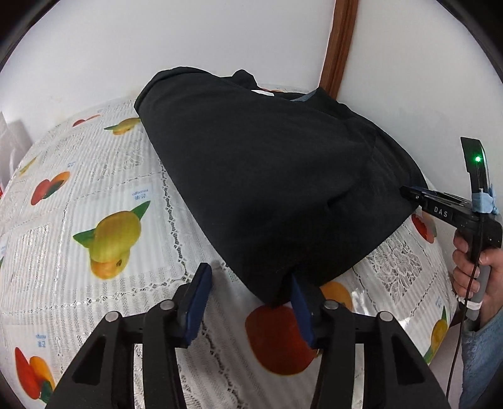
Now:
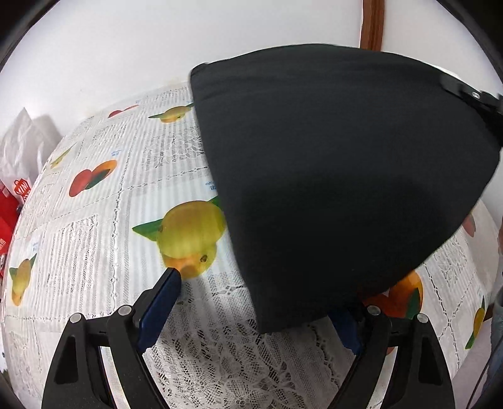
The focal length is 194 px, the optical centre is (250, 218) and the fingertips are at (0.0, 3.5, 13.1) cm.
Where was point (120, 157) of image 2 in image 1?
[73, 169]
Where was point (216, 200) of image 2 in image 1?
[137, 209]
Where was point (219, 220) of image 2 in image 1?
[135, 228]
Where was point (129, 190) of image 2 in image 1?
[75, 201]
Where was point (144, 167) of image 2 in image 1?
[89, 179]
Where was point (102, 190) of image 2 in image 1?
[55, 200]
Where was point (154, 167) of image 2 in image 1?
[96, 180]
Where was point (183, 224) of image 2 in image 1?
[109, 232]
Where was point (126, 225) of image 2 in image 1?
[69, 233]
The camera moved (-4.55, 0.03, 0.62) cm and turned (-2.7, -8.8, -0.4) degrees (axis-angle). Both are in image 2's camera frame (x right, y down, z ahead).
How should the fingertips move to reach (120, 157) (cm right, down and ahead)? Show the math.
Same point in image 1: (73, 169)
Lens distortion: too large to triangulate
Depth by eye ≈ 20.4 cm
Right of the camera ≈ -17.0 cm
Down from the camera ≈ -8.0 cm
Offset = (right, down, depth) - fingertips = (-17.0, -8.0, 20.4) - (0.0, 3.5, 13.1) = (-17.0, -11.5, 7.3) cm
If I closed now, would that point be between the fingertips? no
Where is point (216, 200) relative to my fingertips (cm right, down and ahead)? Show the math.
Same point in image 1: (137, 209)
Lens distortion: too large to triangulate
Depth by eye ≈ 15.5 cm
Right of the camera = (x - centre x) × depth / focal length = (216 - 250) × 15.5 / 194 = -2.7 cm
Down from the camera = (y - centre y) × depth / focal length = (200 - 218) × 15.5 / 194 = -1.4 cm
Offset = (right, down, depth) - fingertips = (-2.7, -1.4, 15.5) - (0.0, 3.5, 13.1) = (-2.7, -4.9, 2.4) cm
If I closed now, would that point be between the fingertips? no
